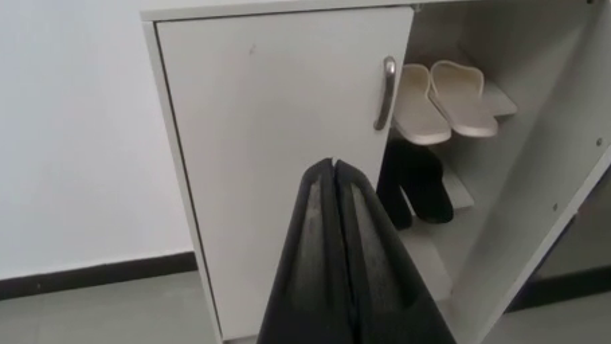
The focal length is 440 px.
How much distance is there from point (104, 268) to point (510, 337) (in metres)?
0.943

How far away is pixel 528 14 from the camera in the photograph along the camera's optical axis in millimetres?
626

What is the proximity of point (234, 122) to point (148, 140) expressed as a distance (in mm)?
392

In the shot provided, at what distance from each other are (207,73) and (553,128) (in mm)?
466

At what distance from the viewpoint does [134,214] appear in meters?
0.905

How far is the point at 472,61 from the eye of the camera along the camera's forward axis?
0.767 m

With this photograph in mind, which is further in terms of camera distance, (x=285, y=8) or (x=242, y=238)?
(x=242, y=238)

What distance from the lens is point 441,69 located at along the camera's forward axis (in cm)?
65.0

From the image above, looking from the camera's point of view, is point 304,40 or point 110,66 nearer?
point 304,40

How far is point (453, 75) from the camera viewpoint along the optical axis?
65.4 cm

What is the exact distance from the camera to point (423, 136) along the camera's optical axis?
574 mm

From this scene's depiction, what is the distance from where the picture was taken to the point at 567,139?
58.4 cm

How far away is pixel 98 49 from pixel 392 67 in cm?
45.8

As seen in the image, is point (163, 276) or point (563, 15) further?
point (163, 276)

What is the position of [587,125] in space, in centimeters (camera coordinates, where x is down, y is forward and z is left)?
(-5.6, 54.9, -34.6)

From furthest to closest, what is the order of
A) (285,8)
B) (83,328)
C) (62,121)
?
(83,328) > (62,121) > (285,8)

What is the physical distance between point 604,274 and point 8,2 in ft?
4.153

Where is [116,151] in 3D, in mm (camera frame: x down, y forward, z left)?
(-37, 790, 341)

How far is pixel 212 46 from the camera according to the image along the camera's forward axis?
1.303ft

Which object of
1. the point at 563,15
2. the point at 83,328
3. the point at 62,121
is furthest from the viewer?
the point at 83,328

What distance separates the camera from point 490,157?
74.0cm

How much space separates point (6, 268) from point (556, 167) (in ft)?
3.477

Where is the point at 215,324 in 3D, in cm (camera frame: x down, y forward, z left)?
(25.6, 72.8, 15.2)
